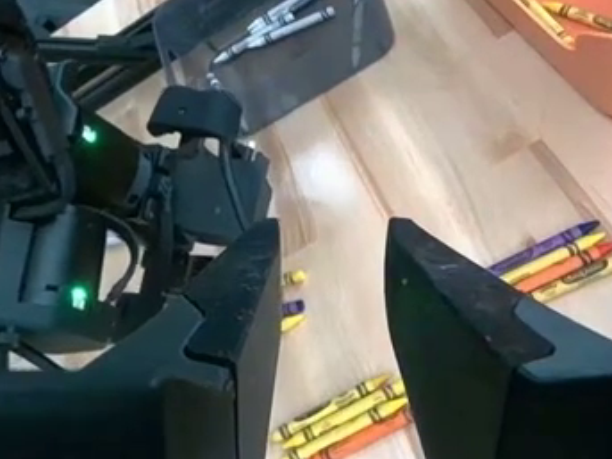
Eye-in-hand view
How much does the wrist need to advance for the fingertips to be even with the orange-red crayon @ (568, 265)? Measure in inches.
The orange-red crayon @ (568, 265) lies ahead of the gripper tips, along the gripper axis, by 8.4 in.

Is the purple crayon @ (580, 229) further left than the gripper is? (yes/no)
no

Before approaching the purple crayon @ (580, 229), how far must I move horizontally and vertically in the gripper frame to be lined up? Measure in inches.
The alignment correction needed for the purple crayon @ (580, 229) in the end effector's frame is 6.8 in right and 4.6 in down.

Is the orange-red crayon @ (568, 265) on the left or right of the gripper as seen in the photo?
For alignment with the orange-red crayon @ (568, 265), the direction of travel is right.

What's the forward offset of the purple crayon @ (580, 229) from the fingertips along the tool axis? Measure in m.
Along the tool axis, the purple crayon @ (580, 229) sits beyond the tool tip by 0.229 m.

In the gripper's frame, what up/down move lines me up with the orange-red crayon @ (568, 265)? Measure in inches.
In gripper coordinates, the vertical correction needed to align with the orange-red crayon @ (568, 265) is 5.3 in down.

